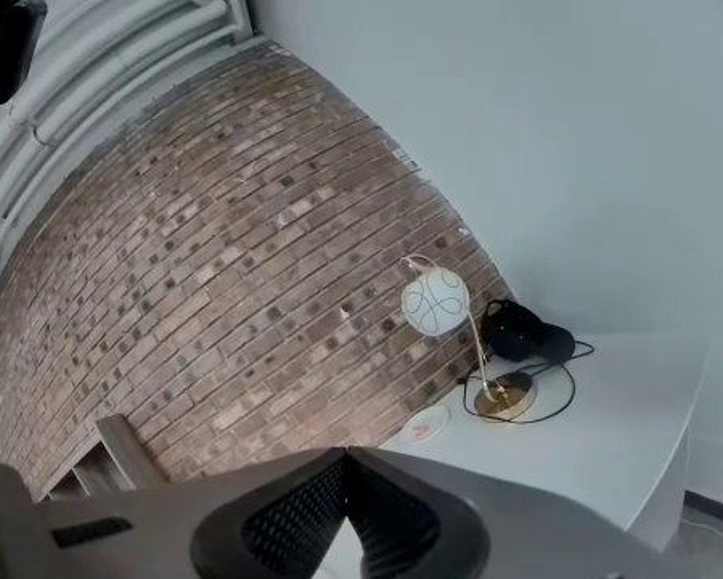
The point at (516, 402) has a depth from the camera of 43.5 centimeters.
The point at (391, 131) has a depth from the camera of 86.1 centimeters.
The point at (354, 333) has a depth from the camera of 71.7 centimeters.
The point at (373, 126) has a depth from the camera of 88.7 centimeters.
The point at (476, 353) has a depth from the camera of 75.6 centimeters.
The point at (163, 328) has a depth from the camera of 64.3 centimeters.
